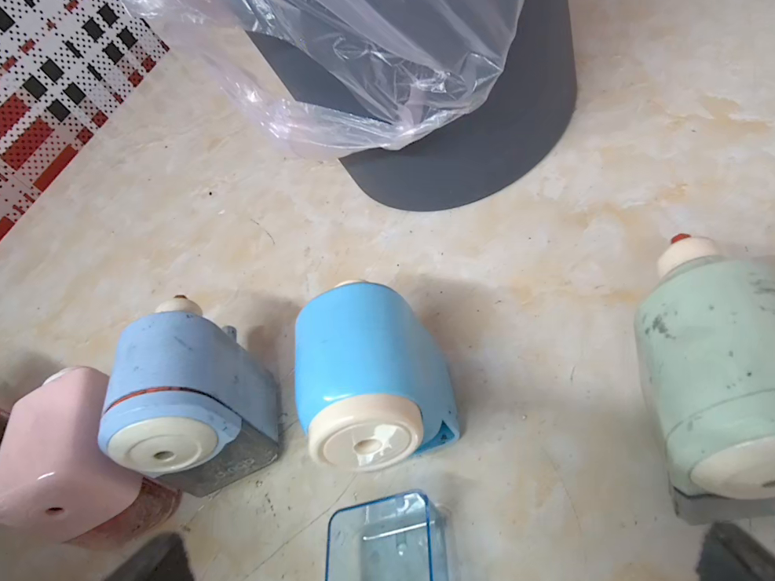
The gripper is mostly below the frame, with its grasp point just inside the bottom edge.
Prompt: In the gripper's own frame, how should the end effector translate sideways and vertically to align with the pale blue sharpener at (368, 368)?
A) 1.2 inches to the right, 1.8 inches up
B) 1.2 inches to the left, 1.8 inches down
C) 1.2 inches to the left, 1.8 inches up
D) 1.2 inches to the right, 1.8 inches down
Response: B

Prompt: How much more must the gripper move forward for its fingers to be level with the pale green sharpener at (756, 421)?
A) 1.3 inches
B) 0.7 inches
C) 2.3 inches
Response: C

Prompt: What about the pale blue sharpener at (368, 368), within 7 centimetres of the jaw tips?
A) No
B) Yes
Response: A

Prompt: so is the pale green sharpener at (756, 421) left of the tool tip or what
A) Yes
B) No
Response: B

